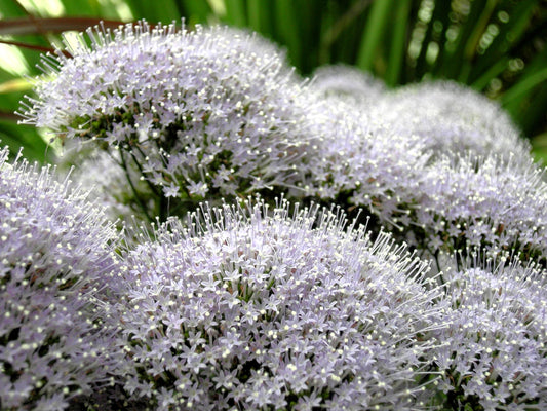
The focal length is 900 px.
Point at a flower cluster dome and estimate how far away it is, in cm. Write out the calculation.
Position in the image: (275, 313)
Endpoints: (118, 307), (435, 323)
Size in the image = √((435 − 118)² + (323 − 307)²) = 317 px
True size ≈ 6.8 cm
Depth = focal length × true size / size in the image = 900 × 6.8 / 317 = 19.3 cm
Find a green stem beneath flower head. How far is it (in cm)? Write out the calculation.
Position in the image: (133, 188)
Endpoints: (120, 150), (150, 222)
Size in the image = √((150 − 120)² + (222 − 150)²) = 78 px
True size ≈ 2.1 cm
Depth = focal length × true size / size in the image = 900 × 2.1 / 78 = 24.2 cm
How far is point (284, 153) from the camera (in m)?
0.241
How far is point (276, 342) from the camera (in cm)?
19.0
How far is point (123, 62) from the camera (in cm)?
23.1
